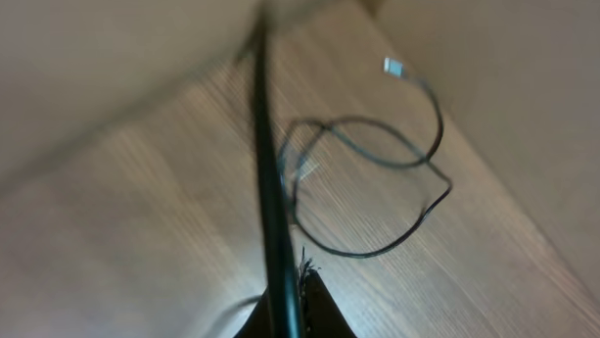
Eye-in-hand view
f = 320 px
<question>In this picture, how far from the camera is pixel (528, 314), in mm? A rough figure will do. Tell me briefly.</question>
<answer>Pixel (528, 314) has a depth from the camera of 460 millimeters.</answer>
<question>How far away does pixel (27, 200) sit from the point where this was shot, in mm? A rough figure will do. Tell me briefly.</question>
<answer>The z-distance from the camera to pixel (27, 200) is 354 millimeters.</answer>
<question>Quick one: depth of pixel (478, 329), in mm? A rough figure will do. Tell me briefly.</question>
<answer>Looking through the camera, pixel (478, 329) is about 437 millimeters away.</answer>
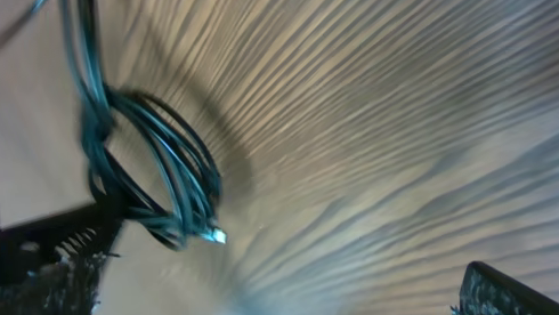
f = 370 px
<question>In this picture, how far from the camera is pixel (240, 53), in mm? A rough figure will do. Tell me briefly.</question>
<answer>Pixel (240, 53) has a depth from the camera of 181 millimeters.</answer>
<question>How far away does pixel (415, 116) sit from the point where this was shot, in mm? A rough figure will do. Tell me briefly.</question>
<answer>The z-distance from the camera to pixel (415, 116) is 138 millimeters.</answer>
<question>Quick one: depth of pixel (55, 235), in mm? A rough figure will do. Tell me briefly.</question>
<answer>Looking through the camera, pixel (55, 235) is about 250 millimeters away.</answer>
